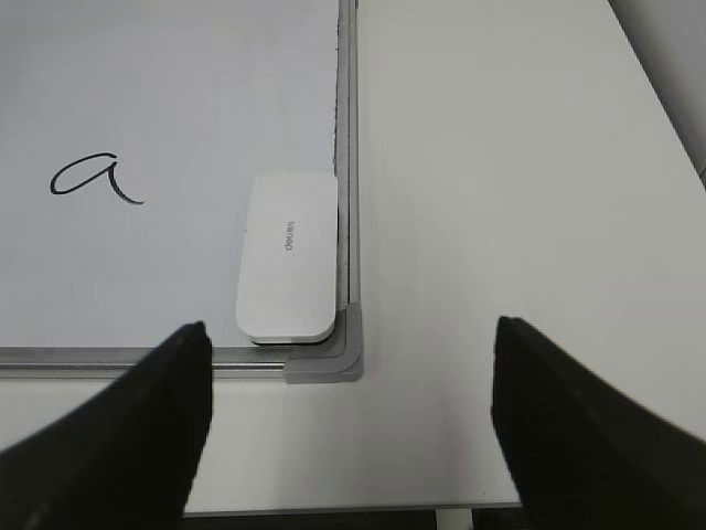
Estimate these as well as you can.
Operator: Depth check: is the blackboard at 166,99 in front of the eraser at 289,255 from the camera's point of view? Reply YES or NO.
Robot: NO.
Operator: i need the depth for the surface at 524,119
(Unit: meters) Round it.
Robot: Approx. 0.45 meters.
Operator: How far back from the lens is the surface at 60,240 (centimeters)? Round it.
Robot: Approx. 38 centimeters.
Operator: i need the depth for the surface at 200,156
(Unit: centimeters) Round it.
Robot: Approx. 42 centimeters.
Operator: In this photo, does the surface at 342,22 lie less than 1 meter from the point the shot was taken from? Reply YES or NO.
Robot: YES.
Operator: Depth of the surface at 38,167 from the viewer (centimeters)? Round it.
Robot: Approx. 42 centimeters.
